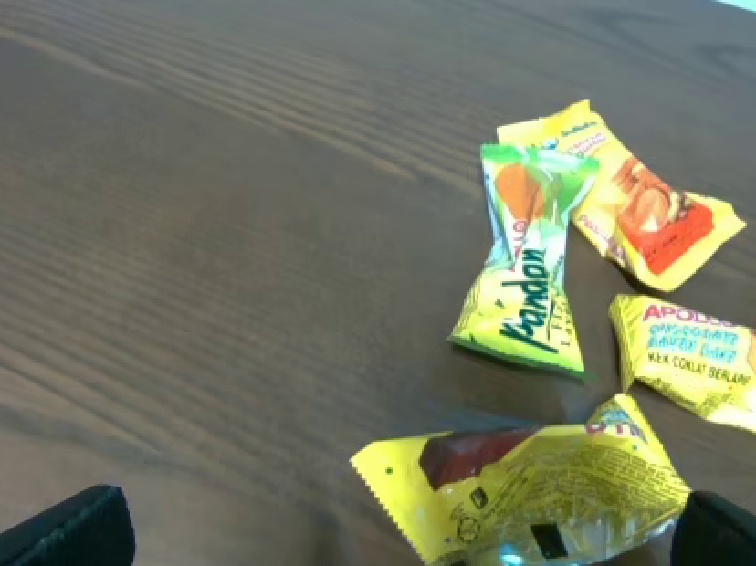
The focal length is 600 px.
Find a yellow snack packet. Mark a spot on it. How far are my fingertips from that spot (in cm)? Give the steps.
Where the fingertips would meet: pixel (392, 520), depth ≈ 9.5 cm
Yellow snack packet: pixel (526, 503), depth ≈ 18.2 cm
Forward = object depth - fingertip depth = 18.2 - 9.5 = 8.7 cm
Right of the fingertips ≈ 4.0 cm
Down from the fingertips ≈ 2.5 cm
Distance = sqrt(forward^2 + right^2 + down^2) = sqrt(8.7^2 + 4.0^2 + 2.5^2) = 9.9 cm
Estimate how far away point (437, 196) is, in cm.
30.8
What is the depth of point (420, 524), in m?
0.179
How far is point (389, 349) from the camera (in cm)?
24.7
